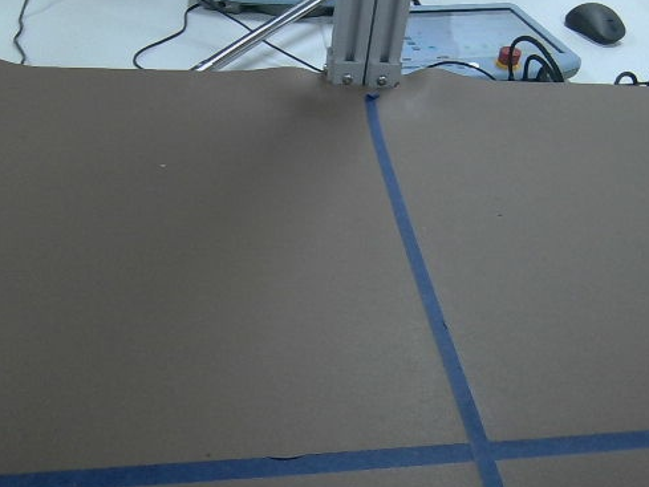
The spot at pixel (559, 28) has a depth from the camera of 96.1 centimetres.
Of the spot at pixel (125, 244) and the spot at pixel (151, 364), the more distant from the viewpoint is the spot at pixel (125, 244).
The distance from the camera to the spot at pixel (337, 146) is 49.3 centimetres.
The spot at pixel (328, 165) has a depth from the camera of 47.3 centimetres.
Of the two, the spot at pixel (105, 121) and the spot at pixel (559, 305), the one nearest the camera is the spot at pixel (559, 305).
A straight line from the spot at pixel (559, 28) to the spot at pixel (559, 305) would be 72.6 centimetres long.
